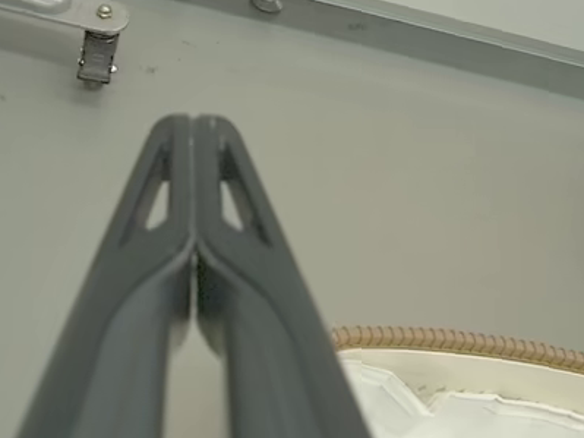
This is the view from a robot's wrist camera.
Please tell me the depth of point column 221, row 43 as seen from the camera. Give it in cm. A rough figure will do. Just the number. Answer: 76
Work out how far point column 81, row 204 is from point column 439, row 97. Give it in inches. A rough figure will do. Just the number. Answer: 17
